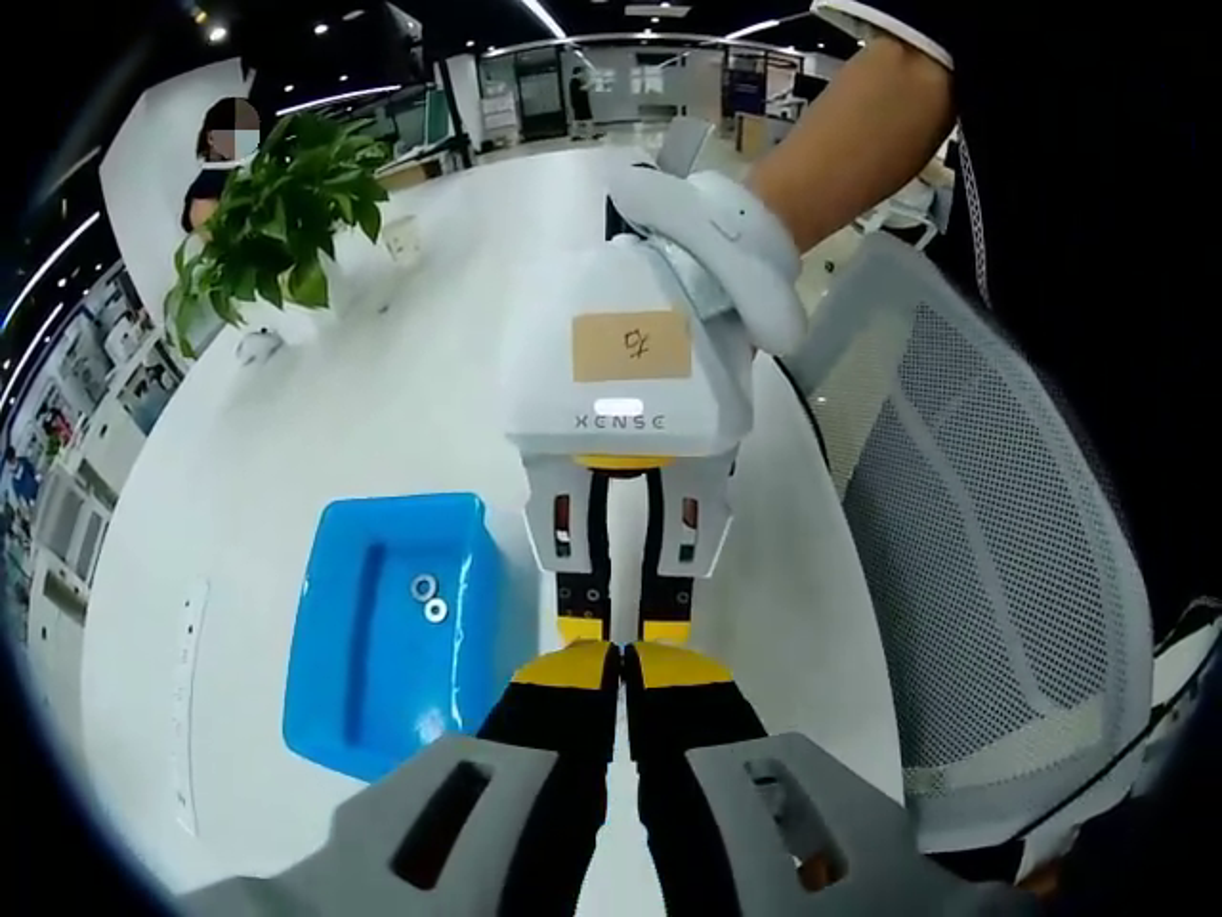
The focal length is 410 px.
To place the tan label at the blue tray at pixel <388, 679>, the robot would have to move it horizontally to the left in the image.
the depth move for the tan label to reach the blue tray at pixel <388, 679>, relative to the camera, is farther
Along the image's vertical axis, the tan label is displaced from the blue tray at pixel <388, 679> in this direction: up.
